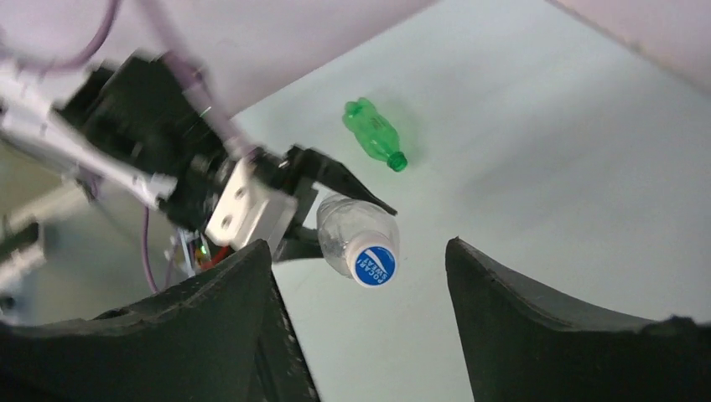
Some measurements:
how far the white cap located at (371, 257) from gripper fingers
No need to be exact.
7 cm.
